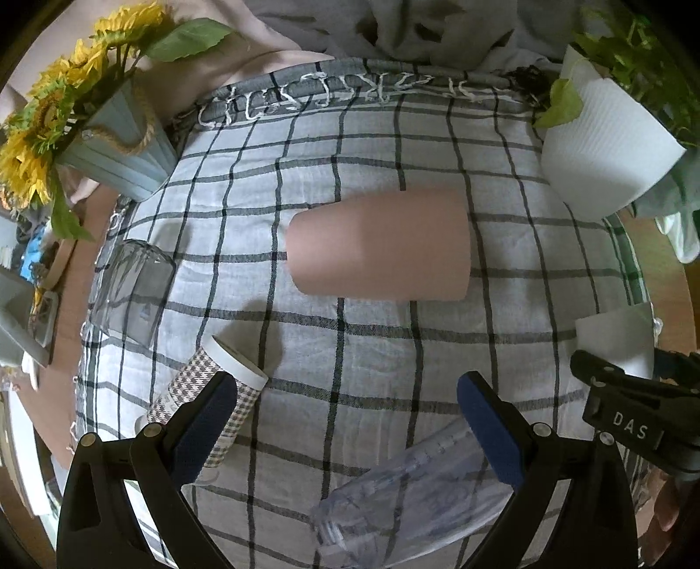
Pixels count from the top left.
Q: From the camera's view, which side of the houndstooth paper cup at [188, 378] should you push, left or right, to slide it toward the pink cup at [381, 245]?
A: left
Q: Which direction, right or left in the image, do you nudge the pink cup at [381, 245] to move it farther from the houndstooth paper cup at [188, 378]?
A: right
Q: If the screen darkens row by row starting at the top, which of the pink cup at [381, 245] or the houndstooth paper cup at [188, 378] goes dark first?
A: the pink cup
